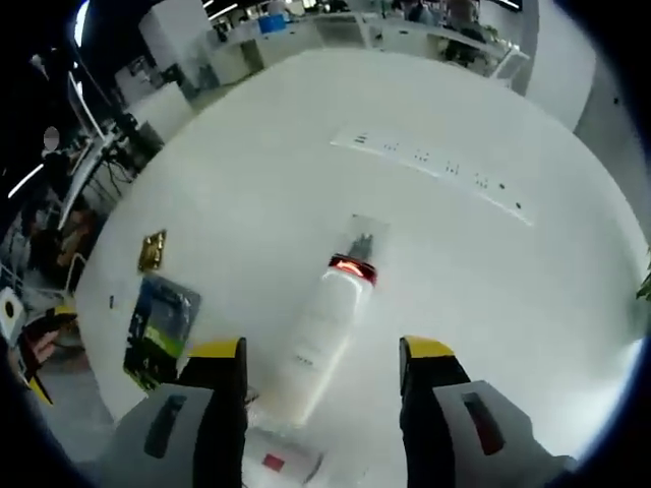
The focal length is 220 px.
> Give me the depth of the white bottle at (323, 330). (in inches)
Depth: 5.3in.
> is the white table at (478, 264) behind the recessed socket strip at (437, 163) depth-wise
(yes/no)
no
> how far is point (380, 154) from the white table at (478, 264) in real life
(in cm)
About 17.3cm.
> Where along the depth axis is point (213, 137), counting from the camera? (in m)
0.350m or so.
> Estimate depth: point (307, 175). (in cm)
I'd estimate 24.8cm.
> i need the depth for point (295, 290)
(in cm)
Its depth is about 18.8cm.
